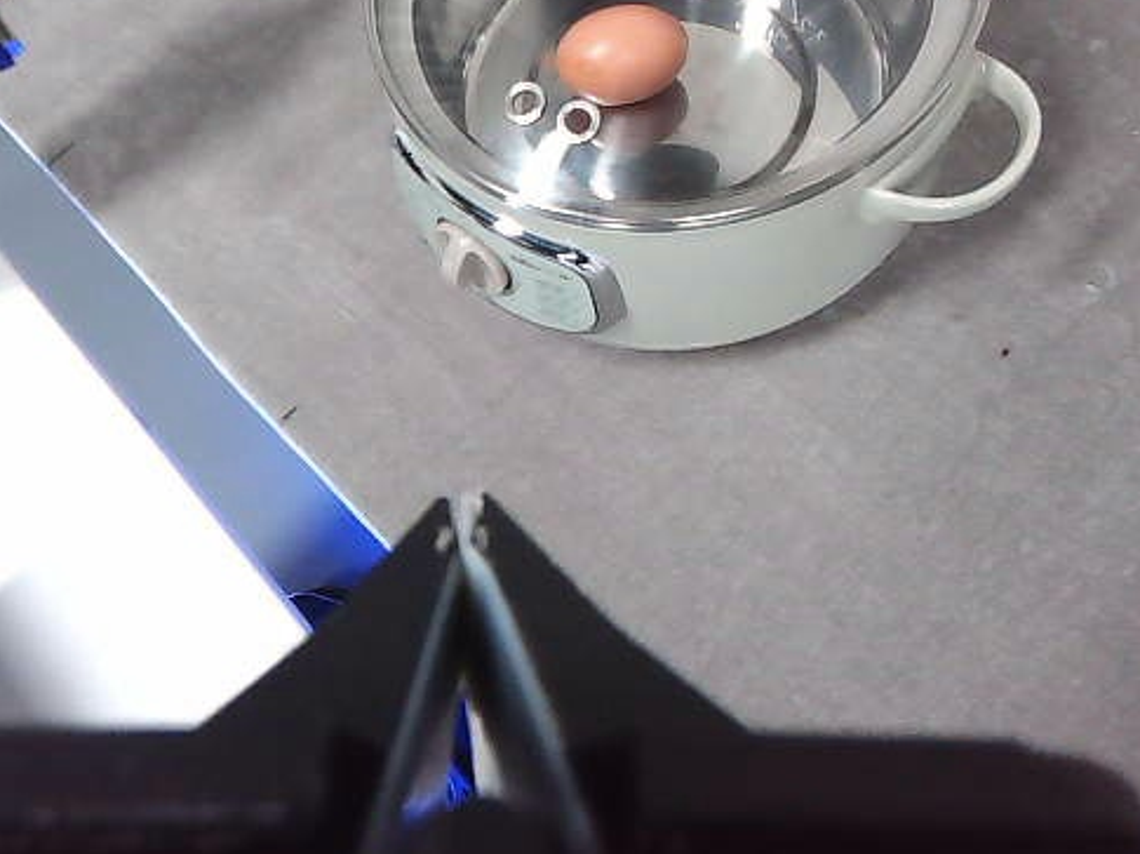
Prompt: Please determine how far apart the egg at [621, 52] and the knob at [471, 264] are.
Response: I'd say 10.5 cm.

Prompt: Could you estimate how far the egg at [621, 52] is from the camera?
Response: Estimated at 42.9 cm.

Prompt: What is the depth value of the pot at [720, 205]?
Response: Estimated at 37.3 cm.

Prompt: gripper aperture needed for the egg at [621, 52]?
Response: Looks like 5.3 cm.

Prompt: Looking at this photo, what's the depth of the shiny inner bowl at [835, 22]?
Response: It's 48.7 cm away.

